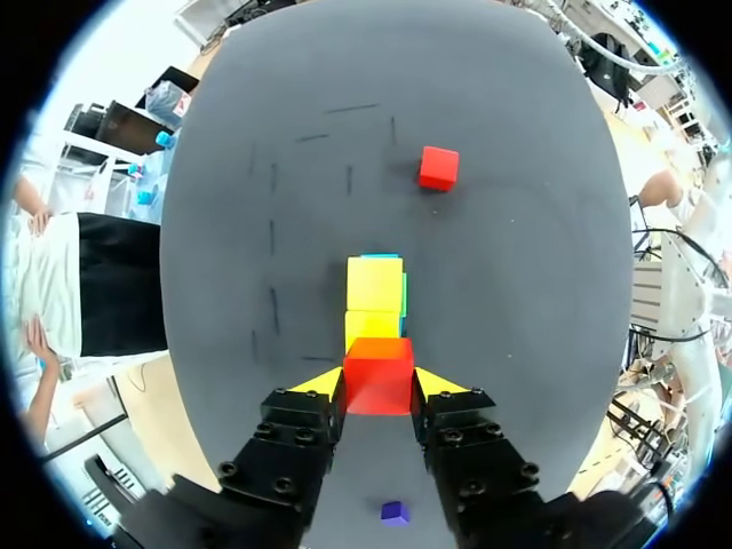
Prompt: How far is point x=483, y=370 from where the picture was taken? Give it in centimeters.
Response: About 21.6 centimeters.

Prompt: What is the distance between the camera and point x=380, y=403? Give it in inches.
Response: About 4.0 inches.

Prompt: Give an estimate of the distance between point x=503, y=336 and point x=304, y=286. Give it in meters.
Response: About 0.204 meters.

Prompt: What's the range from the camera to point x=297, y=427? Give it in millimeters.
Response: About 70 millimeters.

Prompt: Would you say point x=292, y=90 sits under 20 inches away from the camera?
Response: Yes.

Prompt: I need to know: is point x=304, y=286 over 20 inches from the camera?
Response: No.

